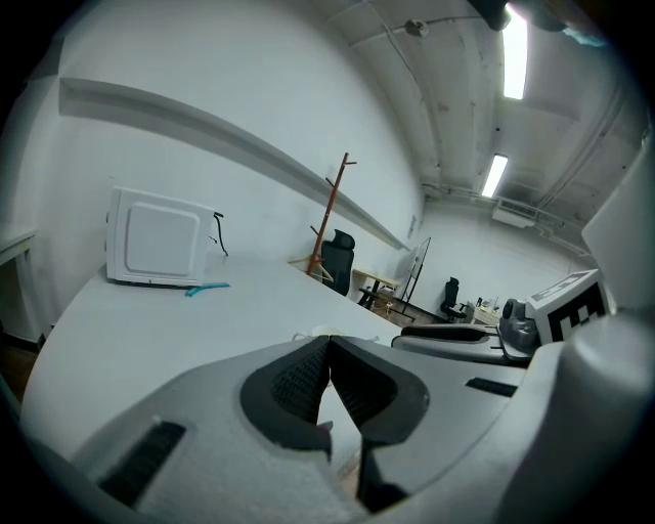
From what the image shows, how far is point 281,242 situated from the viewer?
4.140ft

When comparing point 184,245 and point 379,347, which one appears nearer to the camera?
point 379,347

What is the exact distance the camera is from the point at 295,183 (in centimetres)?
118.0

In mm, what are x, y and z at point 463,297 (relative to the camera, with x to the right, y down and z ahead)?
(3355, 900, 3094)

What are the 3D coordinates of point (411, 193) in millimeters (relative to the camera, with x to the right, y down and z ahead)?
(1749, -1420, 2871)

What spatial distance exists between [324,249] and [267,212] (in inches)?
23.79

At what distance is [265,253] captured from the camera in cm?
117.9

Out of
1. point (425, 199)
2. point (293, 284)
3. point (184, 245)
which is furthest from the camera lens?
point (425, 199)

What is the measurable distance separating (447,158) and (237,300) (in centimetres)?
385.5

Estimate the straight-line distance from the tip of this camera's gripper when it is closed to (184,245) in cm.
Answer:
47.2

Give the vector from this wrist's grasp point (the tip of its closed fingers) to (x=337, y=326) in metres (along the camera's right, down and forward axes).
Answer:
(0.021, 0.169, 0.389)

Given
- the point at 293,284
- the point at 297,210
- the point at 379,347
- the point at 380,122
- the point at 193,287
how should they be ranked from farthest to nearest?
1. the point at 380,122
2. the point at 297,210
3. the point at 293,284
4. the point at 193,287
5. the point at 379,347

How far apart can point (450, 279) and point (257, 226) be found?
4.129 meters

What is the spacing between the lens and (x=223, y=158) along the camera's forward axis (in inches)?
29.31

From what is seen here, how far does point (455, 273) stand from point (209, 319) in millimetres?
4612

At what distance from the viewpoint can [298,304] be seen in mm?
574

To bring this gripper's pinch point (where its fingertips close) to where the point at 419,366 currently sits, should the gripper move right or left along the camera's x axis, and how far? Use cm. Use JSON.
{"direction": "right", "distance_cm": 3.3}

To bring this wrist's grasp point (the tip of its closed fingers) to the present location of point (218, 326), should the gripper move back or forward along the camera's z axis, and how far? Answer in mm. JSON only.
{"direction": "forward", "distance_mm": 194}

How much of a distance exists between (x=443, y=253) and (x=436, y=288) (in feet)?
3.070

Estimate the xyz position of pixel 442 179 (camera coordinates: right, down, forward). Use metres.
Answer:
(2.697, -1.939, 2.921)

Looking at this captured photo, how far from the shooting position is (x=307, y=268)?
4.410 feet

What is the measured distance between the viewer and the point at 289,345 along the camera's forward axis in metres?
0.086

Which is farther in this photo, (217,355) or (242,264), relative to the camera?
(242,264)

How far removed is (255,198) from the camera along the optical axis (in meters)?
0.989

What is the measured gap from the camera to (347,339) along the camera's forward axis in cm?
9.8

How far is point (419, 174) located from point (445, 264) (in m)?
2.338
